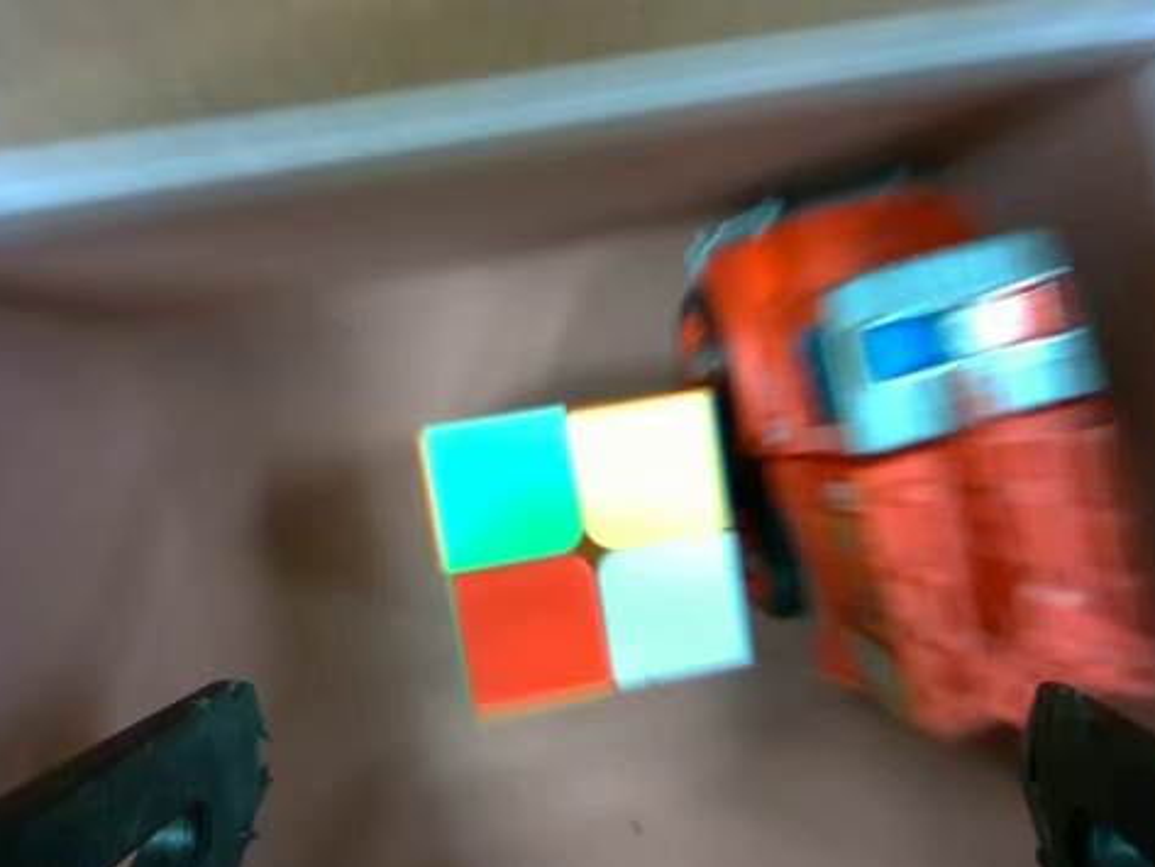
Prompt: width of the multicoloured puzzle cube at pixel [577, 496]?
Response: 4.4 cm wide.

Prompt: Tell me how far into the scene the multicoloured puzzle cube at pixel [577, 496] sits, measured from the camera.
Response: About 12.0 cm from the camera.

